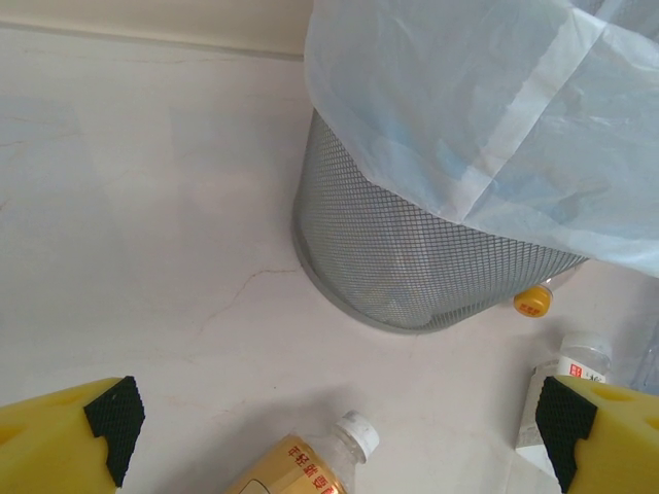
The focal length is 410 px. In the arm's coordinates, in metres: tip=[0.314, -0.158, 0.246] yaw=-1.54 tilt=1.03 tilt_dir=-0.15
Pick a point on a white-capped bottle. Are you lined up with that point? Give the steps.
White-capped bottle: at (303, 465)
Going straight down, the gripper lands at: (246, 463)
Gap right in the picture ≈ 0.029 m
Gap up in the picture ≈ -0.004 m
Picture right, in the arm's axes = (cos(yaw), sin(yaw)) = (cos(-1.54), sin(-1.54)) = (0.031, -1.000)
Picture up, in the arm's axes = (-sin(yaw), cos(yaw)) = (1.000, 0.031)
Move = gap right · picture right + gap up · picture up = 0.029 · (0.031, -1.000) + (-0.004) · (1.000, 0.031) = (-0.003, -0.029) m
New position = tip + move = (0.314, -0.158) + (-0.003, -0.029) = (0.311, -0.187) m
Length of the move = √((-0.003)² + (-0.029)²) = 0.029 m
Lined up (within 0.02 m)? 0.029 ≥ 0.02, so no
